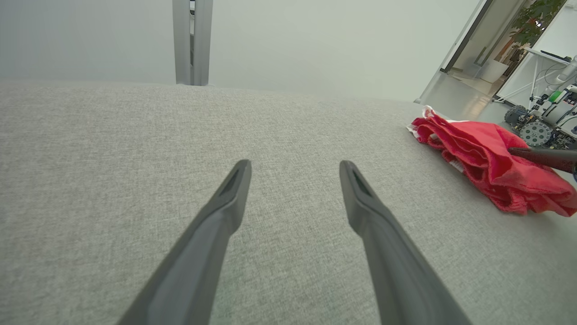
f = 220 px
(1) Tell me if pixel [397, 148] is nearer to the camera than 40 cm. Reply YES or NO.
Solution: YES.
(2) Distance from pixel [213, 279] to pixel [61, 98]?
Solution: 24.2 cm.
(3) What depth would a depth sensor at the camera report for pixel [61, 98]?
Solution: 19.2 cm.
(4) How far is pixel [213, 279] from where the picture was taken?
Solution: 6.7 cm.
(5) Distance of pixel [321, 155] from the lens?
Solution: 22.0 cm.
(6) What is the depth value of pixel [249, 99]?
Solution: 29.3 cm.
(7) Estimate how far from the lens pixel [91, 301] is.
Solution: 9.0 cm.
